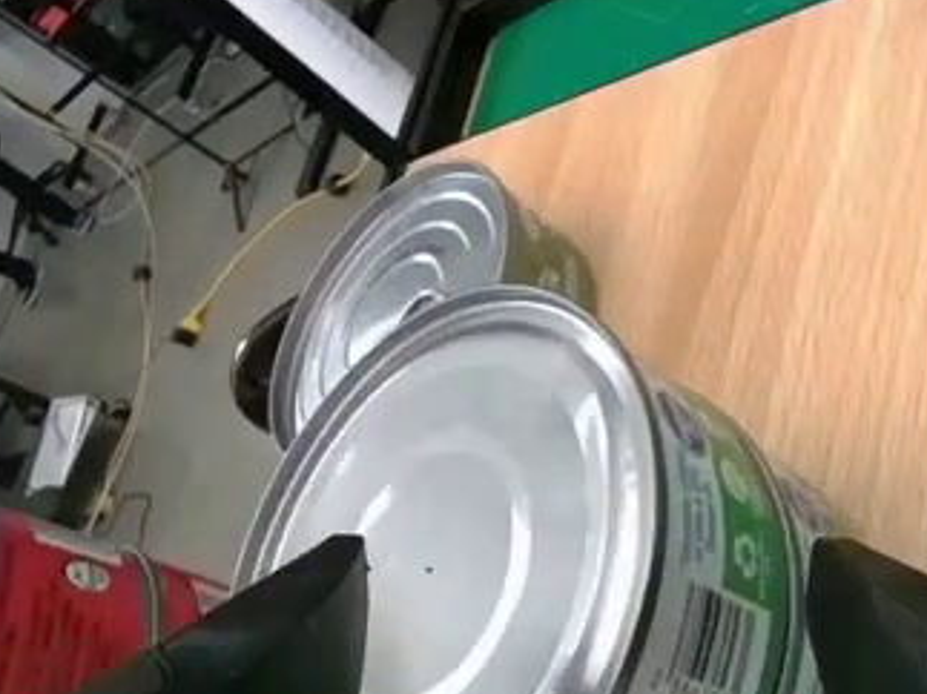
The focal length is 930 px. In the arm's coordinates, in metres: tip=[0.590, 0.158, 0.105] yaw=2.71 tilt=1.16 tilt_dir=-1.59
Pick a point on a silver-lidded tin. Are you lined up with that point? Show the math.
Silver-lidded tin: pixel (443, 236)
Spot straight below the gripper: (598, 575)
Offset right in the image ~ -0.057 m
Offset up in the image ~ 0.119 m
Image right, in the arm's axes = (cos(yaw), sin(yaw)) = (cos(2.71), sin(2.71)) = (-0.908, 0.418)
Image up, in the arm's axes = (-sin(yaw), cos(yaw)) = (-0.418, -0.908)
Move = offset right * image right + offset up * image up = -0.057 * (-0.908, 0.418) + 0.119 * (-0.418, -0.908) = (0.002, -0.132) m
New position = tip + move = (0.590, 0.158) + (0.002, -0.132) = (0.592, 0.026) m
Length of the move = sqrt(0.002**2 + (-0.132)**2) = 0.132 m
Lined up (within 0.02 m)? 0.132 >= 0.02, so no
